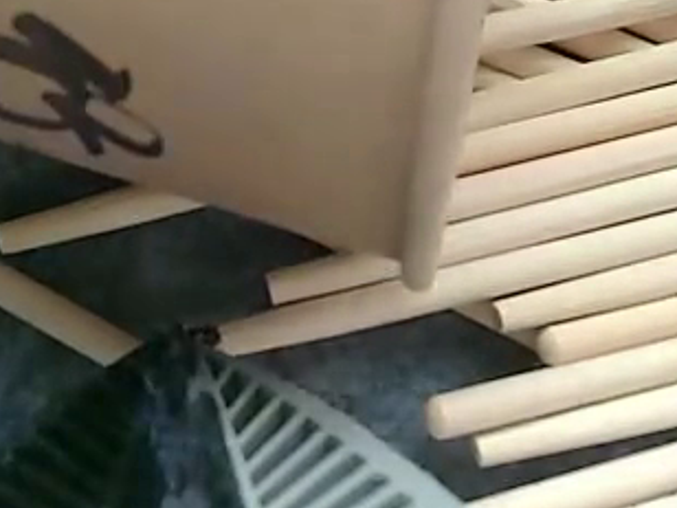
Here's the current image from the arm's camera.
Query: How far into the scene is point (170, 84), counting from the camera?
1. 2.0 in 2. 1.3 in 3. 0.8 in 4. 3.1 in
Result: 4
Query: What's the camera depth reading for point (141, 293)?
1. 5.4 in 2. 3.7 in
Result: 1
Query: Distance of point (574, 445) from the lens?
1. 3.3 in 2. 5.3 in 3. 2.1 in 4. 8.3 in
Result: 2
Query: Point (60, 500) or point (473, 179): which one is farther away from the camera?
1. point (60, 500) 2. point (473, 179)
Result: 2
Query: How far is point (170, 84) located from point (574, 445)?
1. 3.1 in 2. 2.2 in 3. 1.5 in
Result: 1
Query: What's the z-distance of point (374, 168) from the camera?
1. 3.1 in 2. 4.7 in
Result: 1
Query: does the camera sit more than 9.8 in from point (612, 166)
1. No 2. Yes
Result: 1
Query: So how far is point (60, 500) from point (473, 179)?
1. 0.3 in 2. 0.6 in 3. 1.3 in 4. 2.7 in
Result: 4
